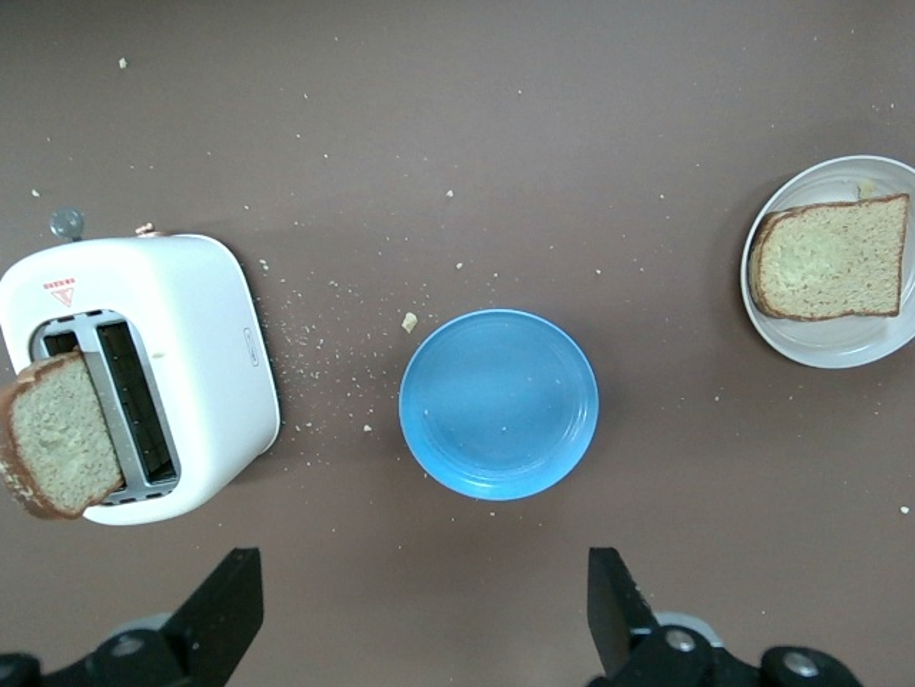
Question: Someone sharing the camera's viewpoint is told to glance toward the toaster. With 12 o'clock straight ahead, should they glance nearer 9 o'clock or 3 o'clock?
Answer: 9 o'clock

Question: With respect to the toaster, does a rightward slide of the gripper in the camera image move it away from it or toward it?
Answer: Away from it

